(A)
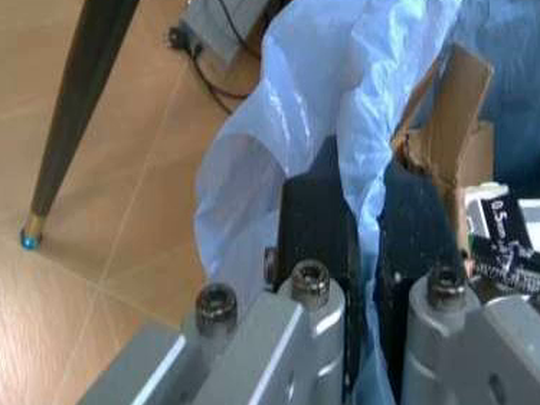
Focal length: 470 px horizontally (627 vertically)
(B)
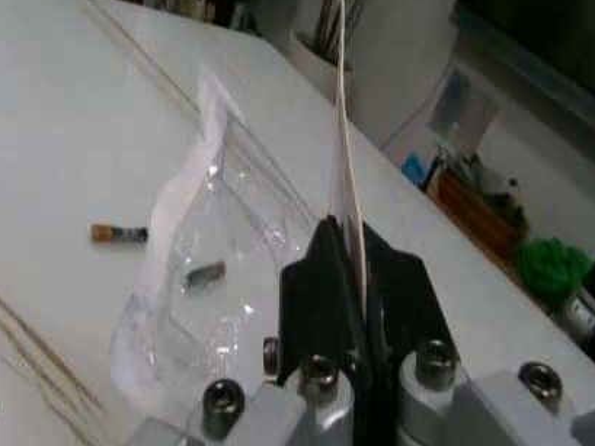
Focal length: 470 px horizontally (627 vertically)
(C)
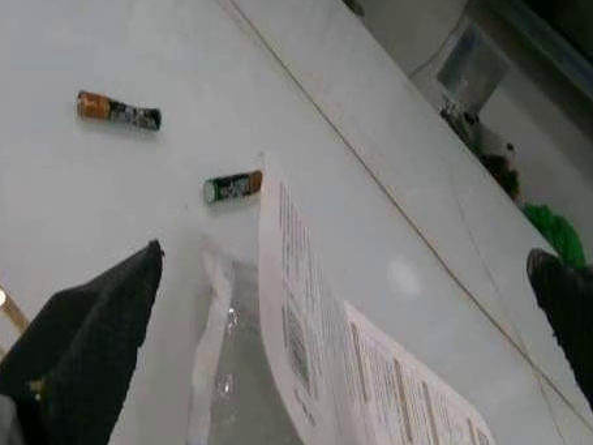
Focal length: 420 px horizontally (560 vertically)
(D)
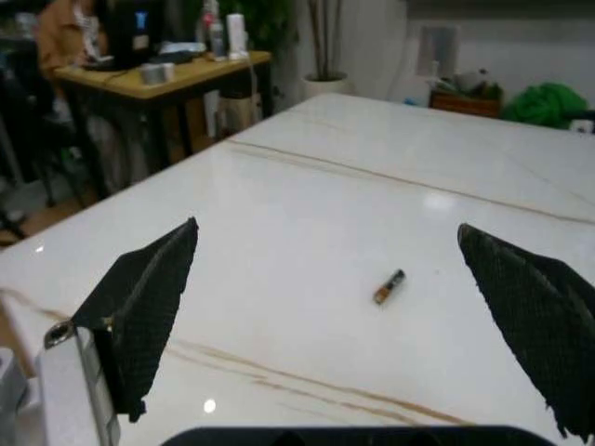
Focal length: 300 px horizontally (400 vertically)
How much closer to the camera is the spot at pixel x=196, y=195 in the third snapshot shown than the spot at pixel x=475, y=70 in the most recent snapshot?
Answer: 69.0 inches
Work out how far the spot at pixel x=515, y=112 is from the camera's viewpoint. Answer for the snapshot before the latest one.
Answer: 79.4 inches
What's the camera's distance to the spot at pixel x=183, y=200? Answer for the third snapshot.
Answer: 8.1 inches
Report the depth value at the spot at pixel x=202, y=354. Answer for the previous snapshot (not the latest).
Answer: 6.2 inches
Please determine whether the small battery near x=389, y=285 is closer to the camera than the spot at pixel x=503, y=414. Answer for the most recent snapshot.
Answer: Nope
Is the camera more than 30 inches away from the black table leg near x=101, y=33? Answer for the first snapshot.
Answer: Nope
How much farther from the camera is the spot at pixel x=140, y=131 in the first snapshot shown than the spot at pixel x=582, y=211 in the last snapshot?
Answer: 22.8 inches
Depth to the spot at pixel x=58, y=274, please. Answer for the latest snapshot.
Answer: 13.6 inches
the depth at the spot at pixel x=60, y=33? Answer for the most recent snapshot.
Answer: 70.4 inches
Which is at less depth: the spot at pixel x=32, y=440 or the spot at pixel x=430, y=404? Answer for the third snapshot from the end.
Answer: The spot at pixel x=430, y=404
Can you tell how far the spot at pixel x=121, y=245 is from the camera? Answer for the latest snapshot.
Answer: 14.9 inches
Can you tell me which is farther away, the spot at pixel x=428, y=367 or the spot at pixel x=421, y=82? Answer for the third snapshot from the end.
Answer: The spot at pixel x=421, y=82
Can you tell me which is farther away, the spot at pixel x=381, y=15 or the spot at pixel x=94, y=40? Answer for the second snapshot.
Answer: The spot at pixel x=381, y=15
